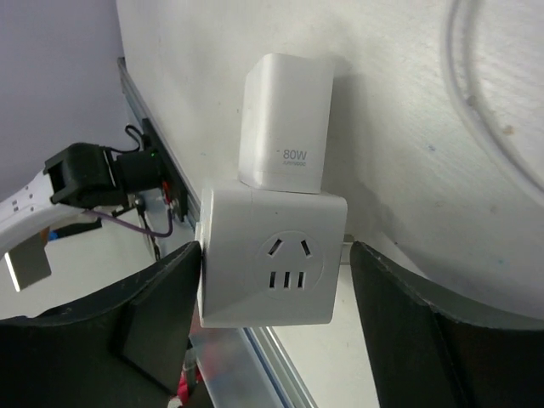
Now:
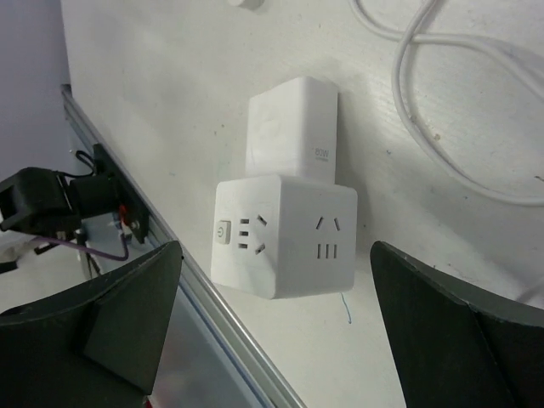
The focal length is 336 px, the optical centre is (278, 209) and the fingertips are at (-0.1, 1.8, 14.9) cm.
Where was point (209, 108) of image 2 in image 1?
[231, 81]
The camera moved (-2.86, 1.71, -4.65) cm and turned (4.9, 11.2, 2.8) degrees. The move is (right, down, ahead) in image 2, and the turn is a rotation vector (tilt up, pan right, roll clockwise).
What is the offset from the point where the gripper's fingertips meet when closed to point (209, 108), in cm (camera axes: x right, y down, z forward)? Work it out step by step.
Match in image 1: (231, 81)
Lens distortion: small
Without the rotation = (231, 81) rotated by (-4.9, -11.2, -2.8) degrees = (158, 112)
Disparity in x = 158 - 209 = -51 px
Pixels from centre = 158 - 278 = -120 px
Depth = (focal length * move right - pixels from centre * move ahead) / disparity = (336 * (-2.86) - (-120) * (-4.65)) / (-51) = (-960.96 - 558) / (-51) = -1518.96 / (-51) = 29.8 cm
Right of the camera = (x - centre x) * depth / focal length = (209 - 278) * 29.8 / 336 = -6.1 cm
Down from the camera = (y - centre y) * depth / focal length = (108 - 209) * 29.8 / 336 = -9.0 cm
Offset = (right, down, depth) - fingertips = (-6.1, -9.0, 29.8) - (-0.1, 1.8, 14.9) = (-6.0, -10.8, 14.9) cm
Is that point where the fingertips would close? no
